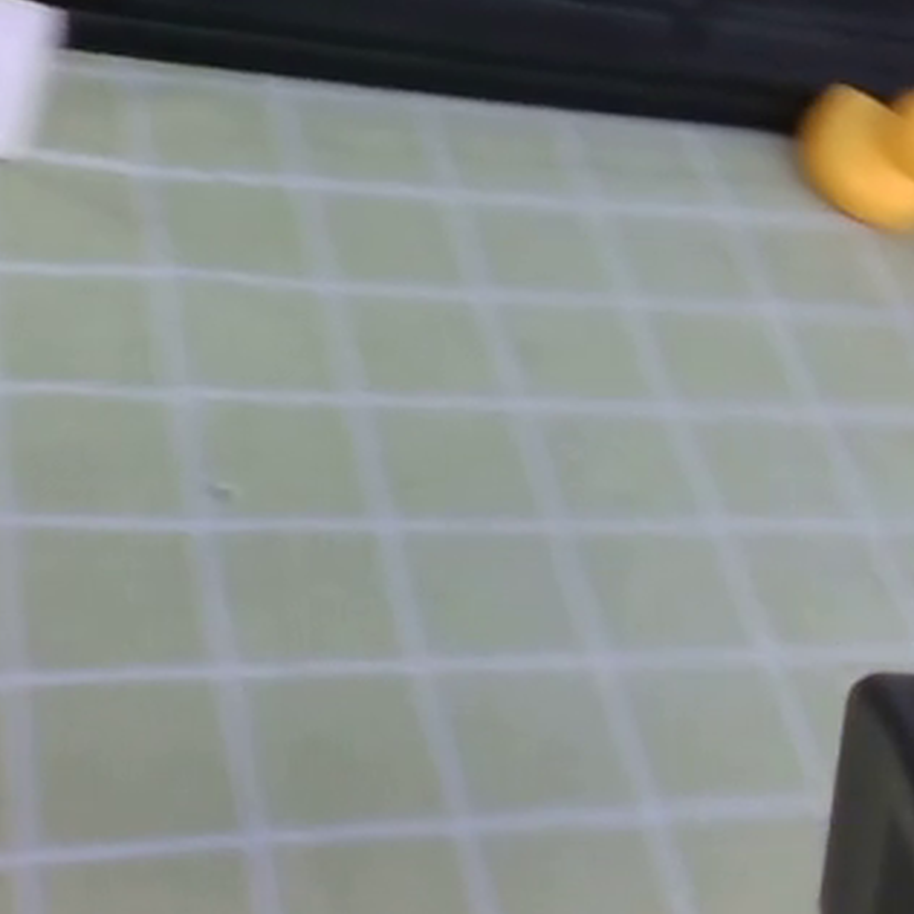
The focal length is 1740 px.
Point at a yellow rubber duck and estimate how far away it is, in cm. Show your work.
Pixel: (895, 166)
Edges: (888, 230), (896, 106)
Apparent span = sqrt((896 - 888)^2 + (230 - 106)^2) = 124 px
Actual span: about 4.0 cm
Depth = focal length * actual span / apparent span = 1740 * 4.0 / 124 = 56.1 cm
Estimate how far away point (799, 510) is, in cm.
47.5
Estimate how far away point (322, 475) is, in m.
0.434
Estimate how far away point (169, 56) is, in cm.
52.3
